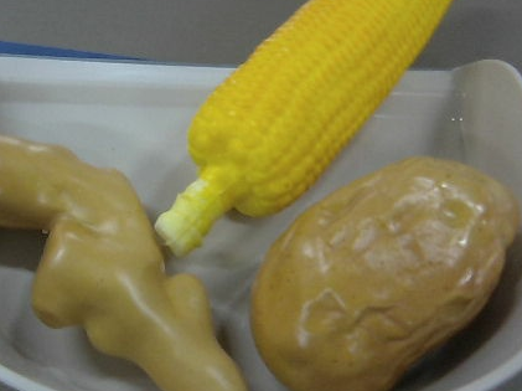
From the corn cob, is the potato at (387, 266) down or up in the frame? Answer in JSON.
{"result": "down"}

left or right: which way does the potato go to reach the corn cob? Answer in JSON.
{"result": "left"}

